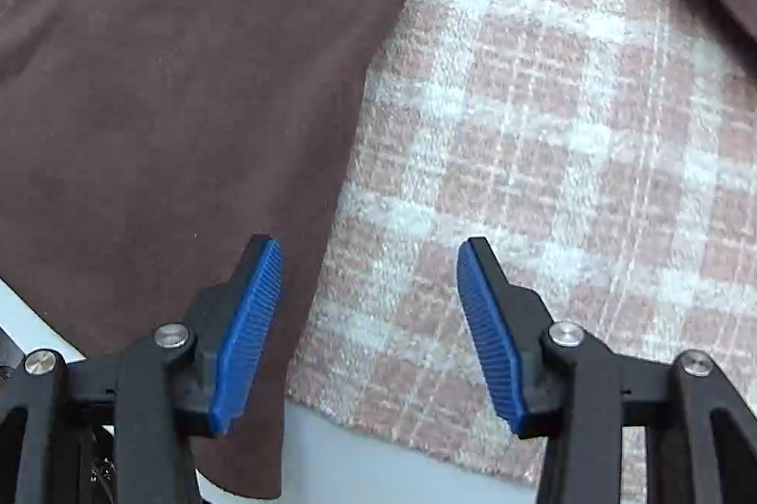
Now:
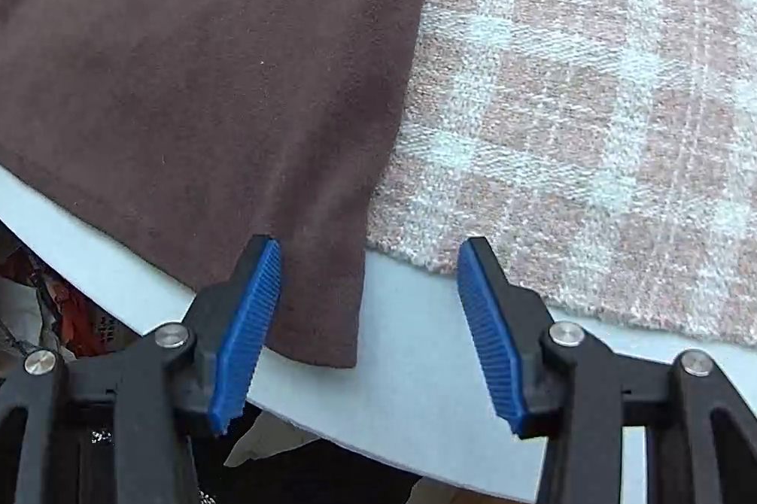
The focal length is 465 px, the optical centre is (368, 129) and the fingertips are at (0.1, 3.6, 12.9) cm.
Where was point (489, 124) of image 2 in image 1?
[403, 312]
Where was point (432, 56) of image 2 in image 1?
[354, 239]
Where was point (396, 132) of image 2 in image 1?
[316, 309]
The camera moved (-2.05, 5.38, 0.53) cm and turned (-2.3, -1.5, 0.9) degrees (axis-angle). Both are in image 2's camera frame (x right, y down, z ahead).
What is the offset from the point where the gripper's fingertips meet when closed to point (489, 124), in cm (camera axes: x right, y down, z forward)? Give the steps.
Same point in image 1: (403, 312)
Lens distortion: small
With the camera's turn undone = (403, 312) rotated by (2.3, 1.5, -0.9) degrees = (417, 291)
Shift in y = 291 - 124 = 167 px
Pixels from centre = 291 - 129 = 162 px
Depth = (focal length × move down - pixels from centre × move ahead) / shift = (465 × 5.38 - 162 × 0.53) / 167 = (2501.7 - 85.86) / 167 = 2415.84 / 167 = 14.5 cm
Right of the camera ≈ 3.9 cm
Down from the camera ≈ -0.2 cm
Offset = (right, down, depth) - fingertips = (3.9, -0.2, 14.5) - (0.1, 3.6, 12.9) = (3.8, -3.8, 1.6) cm
Between the fingers? no
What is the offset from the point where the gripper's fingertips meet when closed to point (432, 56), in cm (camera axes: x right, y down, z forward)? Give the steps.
Same point in image 1: (354, 239)
Lens distortion: small
With the camera's turn undone = (354, 239) rotated by (2.3, 1.5, -0.9) degrees = (368, 220)
Shift in y = 220 - 56 = 164 px
Pixels from centre = 220 - 129 = 91 px
Depth = (focal length × move down - pixels from centre × move ahead) / shift = (465 × 5.38 - 91 × 0.53) / 164 = (2501.7 - 48.23) / 164 = 2453.47 / 164 = 15.0 cm
Right of the camera = (x - centre x) × depth / focal length = (432 - 368) × 15.0 / 465 = 2.1 cm
Down from the camera = (y - centre y) × depth / focal length = (56 - 129) × 15.0 / 465 = -2.4 cm
Offset = (right, down, depth) - fingertips = (2.1, -2.4, 15.0) - (0.1, 3.6, 12.9) = (2.0, -6.0, 2.1) cm
Between the fingers? no
